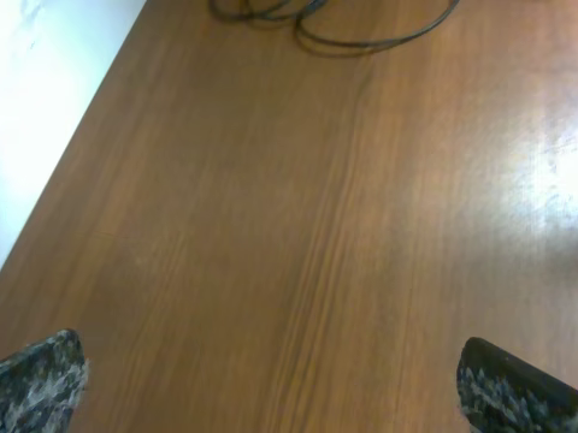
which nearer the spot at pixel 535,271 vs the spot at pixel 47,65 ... The spot at pixel 535,271
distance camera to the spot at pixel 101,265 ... 17.8 in
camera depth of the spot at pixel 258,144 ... 19.0 in
